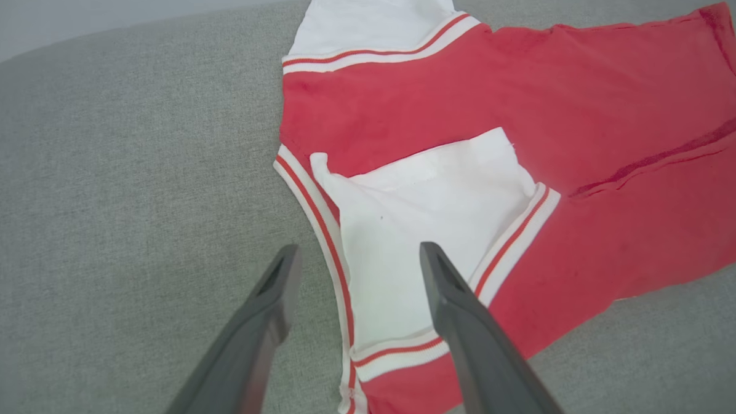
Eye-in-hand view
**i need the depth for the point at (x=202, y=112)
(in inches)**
9.4 in, roughly.

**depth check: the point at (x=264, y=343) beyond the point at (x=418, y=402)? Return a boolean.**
false

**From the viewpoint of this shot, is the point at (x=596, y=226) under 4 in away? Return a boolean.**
false

